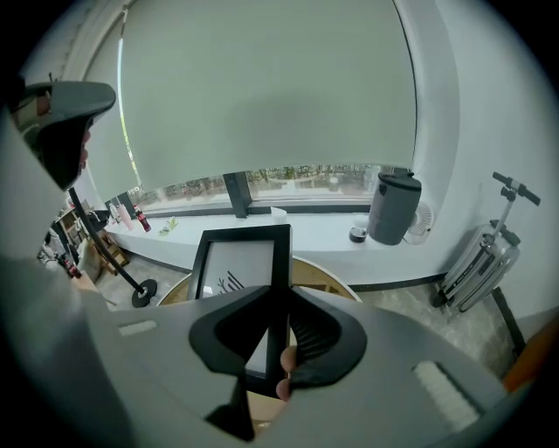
Q: I want to know how far the spot at x=398, y=248 is from the grey appliance at x=392, y=206.
A: Approximately 210 mm.
Q: If I'm looking through this camera, how far away is the grey appliance at x=392, y=206?
A: That's 404 mm.
Q: Camera distance of the spot at x=234, y=299?
A: Close to 77 mm.
Q: Give the 3D distance separating the spot at x=224, y=106 and the spot at x=316, y=213.
A: ~712 mm
Q: dist the spot at x=369, y=114 to the spot at x=260, y=134?
A: It's about 441 mm.
Q: What's the camera depth reading for the spot at x=280, y=215?
A: About 583 mm.
Q: How much depth separates the spot at x=369, y=114 from the spot at x=224, y=106?
A: It's 62 mm deeper.
Q: Could you work out the distance between the spot at x=234, y=299 and the spot at x=280, y=215?
A: I'd say 513 mm.
